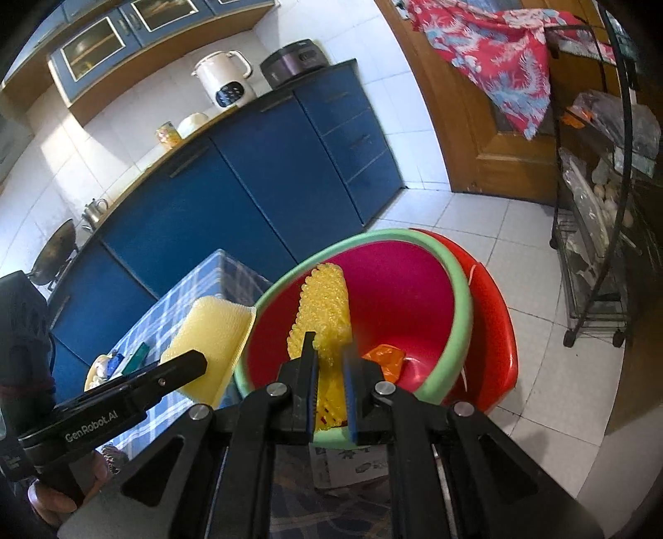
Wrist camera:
Query: Now find how far the floor tiles at (x=534, y=257) is from point (x=119, y=345). (in metres)
Result: about 1.297 meters
Query: Now find how far point (x=175, y=348) is from point (x=498, y=318). (in metres)
Result: about 0.284 meters
Query: Now find how far point (x=219, y=325) is from point (x=492, y=156). (in metres)
Result: about 1.148 meters
Query: Now find how far point (x=389, y=110) is from point (x=502, y=92). (in metres)
Result: about 0.679 meters
Query: Looking at this photo, what's the depth of the floor tiles at (x=534, y=257) (metres)?
Result: about 0.692 meters
Query: For point (x=492, y=156) and point (x=498, y=318), which is farther from the camera?
Result: point (x=492, y=156)
